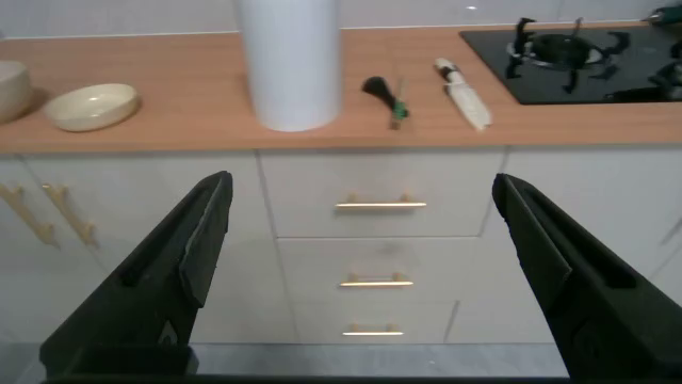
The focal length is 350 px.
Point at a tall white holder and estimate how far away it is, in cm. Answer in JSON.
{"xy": [288, 59], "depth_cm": 43.2}
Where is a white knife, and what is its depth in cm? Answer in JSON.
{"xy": [461, 95], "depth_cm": 54.9}
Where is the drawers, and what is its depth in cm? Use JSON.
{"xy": [380, 203], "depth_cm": 57.1}
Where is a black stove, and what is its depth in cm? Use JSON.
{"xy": [577, 59], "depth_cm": 64.6}
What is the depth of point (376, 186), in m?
0.556
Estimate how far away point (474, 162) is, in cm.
52.4
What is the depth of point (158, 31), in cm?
93.1
